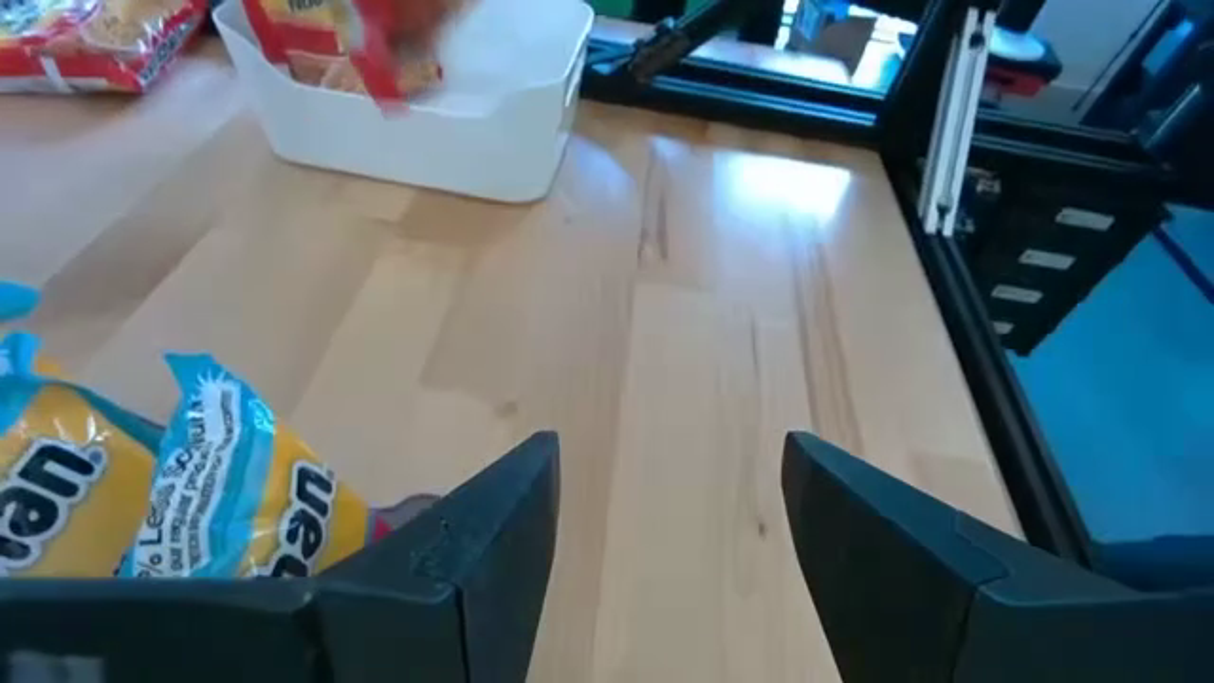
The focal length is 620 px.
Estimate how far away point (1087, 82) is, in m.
2.55
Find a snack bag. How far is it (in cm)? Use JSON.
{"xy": [255, 515], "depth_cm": 11.9}
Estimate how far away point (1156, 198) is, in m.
0.50
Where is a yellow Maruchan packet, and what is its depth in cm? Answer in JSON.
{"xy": [78, 446], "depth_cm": 13.9}
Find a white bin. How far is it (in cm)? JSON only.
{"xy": [475, 143], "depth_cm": 35.2}
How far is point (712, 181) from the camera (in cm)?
43.9
